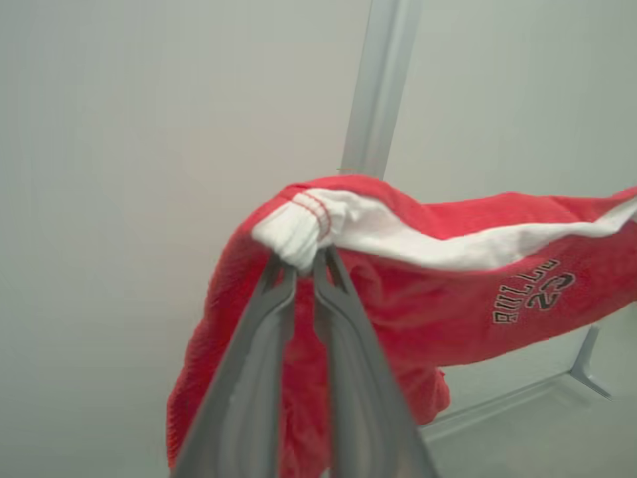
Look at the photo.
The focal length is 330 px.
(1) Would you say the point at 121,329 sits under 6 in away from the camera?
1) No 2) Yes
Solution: 1) No
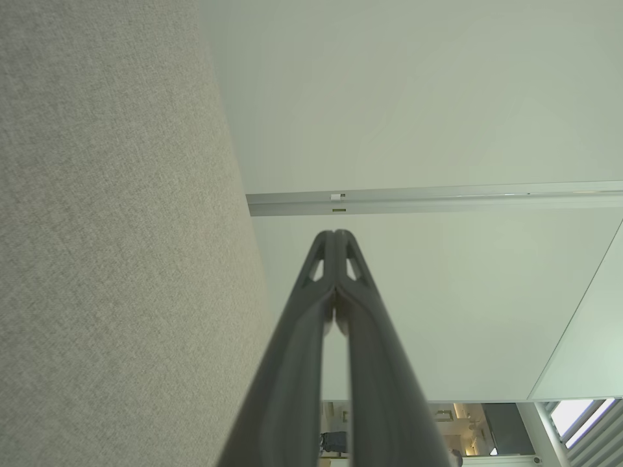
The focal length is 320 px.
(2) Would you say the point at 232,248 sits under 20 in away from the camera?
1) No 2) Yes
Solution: 2) Yes
